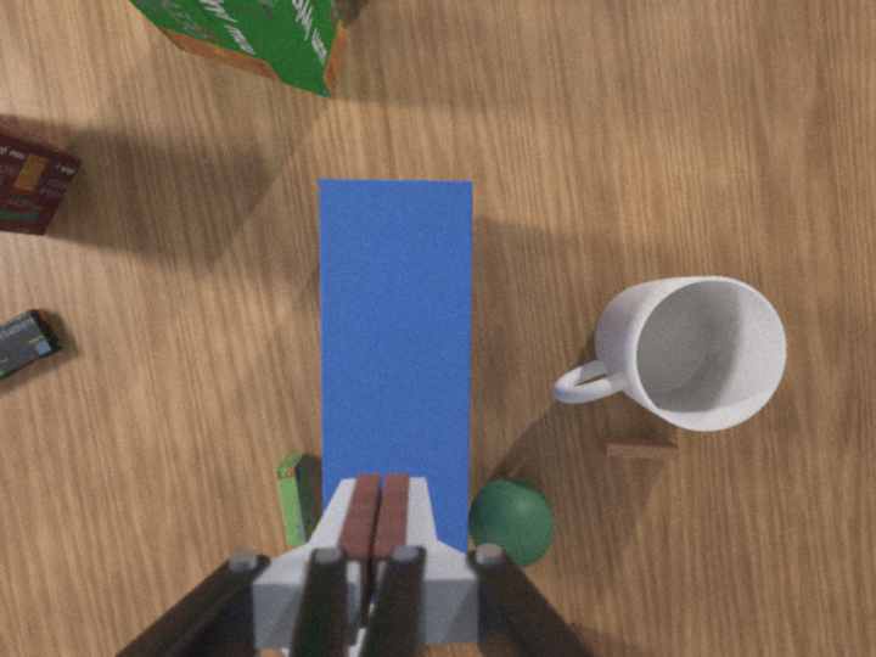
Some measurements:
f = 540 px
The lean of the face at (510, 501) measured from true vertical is 38°.
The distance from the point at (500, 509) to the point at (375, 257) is 7.1 in.
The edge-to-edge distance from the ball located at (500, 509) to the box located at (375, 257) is 0.3 in.
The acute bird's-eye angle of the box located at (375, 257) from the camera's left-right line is 90°.
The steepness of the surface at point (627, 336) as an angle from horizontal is 90°.
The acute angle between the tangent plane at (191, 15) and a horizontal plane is 90°.
